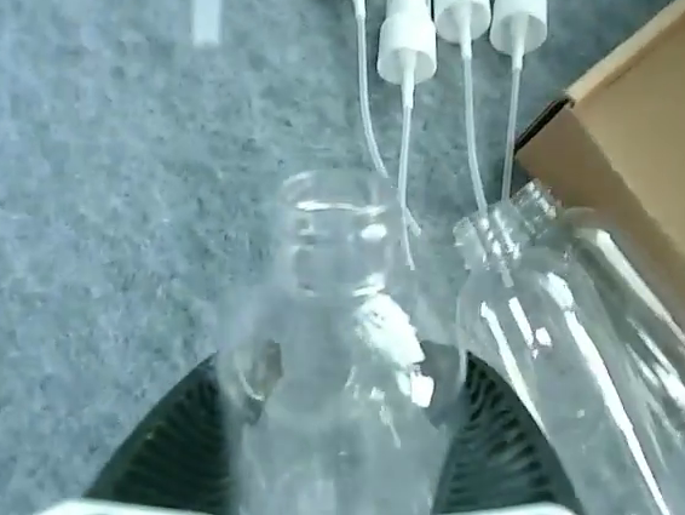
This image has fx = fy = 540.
Question: What's the depth to the spot at pixel (575, 234) in cm? No need to be exact.
Answer: 19 centimetres

Question: Work out how far the spot at pixel (560, 199) is from the camera's viewpoint. [cm] No need to be exact.
Answer: 21 centimetres

Question: What is the distance between the camera and the spot at pixel (52, 47) in cm? No need to be exact.
Answer: 20 centimetres

Question: Between the spot at pixel (29, 441) and the spot at pixel (470, 56), what's closest to the camera?
Answer: the spot at pixel (29, 441)

Question: 30 centimetres: is the spot at pixel (418, 80) farther than that from the camera? Reply YES or NO.
Answer: NO

Question: How far away from the viewer does the spot at pixel (178, 4) sit in cm? No need to be exact.
Answer: 21 centimetres

Question: What's the as-the-crow-flies distance from the spot at pixel (575, 234) to the spot at pixel (418, 80) in cm? No need to be exact.
Answer: 8 centimetres

